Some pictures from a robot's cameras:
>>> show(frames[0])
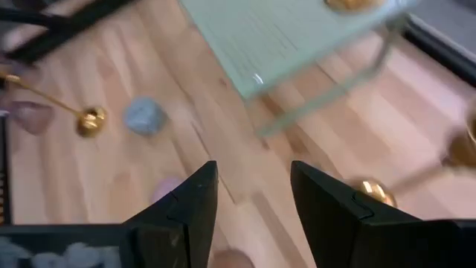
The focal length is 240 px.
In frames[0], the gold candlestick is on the left.
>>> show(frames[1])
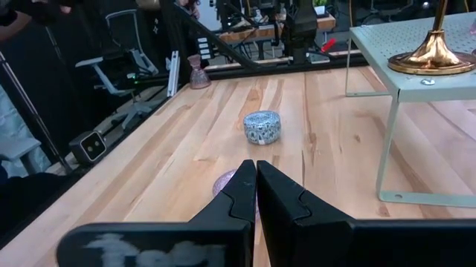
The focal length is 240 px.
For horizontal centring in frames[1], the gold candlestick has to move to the left.
